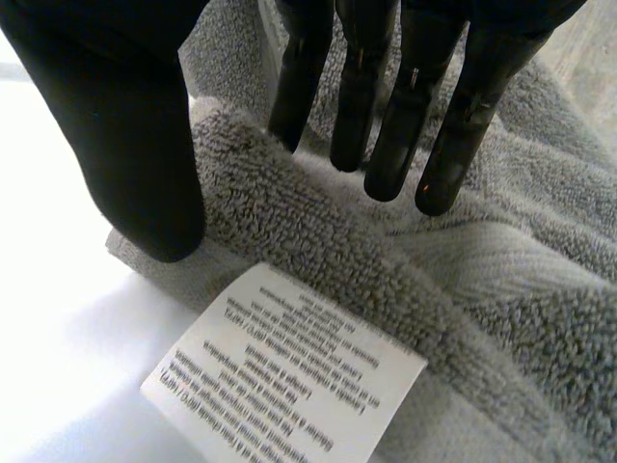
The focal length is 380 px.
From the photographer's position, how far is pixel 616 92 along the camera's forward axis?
0.494 meters

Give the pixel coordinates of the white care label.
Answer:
(290, 386)
